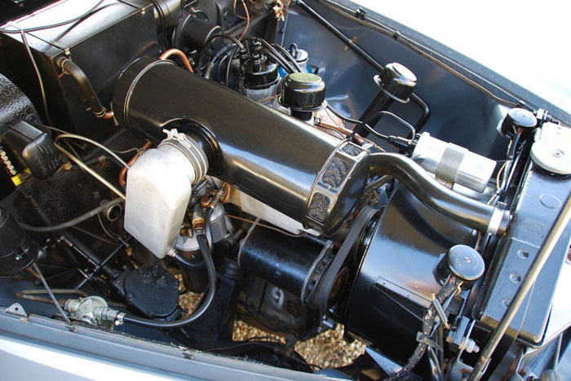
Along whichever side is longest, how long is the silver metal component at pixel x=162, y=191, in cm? 18.4 cm, roughly.
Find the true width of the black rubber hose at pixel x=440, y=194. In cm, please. I'd say 4.0 cm.
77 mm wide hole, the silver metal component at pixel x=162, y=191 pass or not no
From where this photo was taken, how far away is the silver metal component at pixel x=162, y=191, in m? Roughly 0.859 m from the viewpoint.
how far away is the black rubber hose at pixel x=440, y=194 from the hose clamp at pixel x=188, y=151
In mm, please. approx 402 mm
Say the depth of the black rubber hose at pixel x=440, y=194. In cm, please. Its depth is about 87.5 cm.
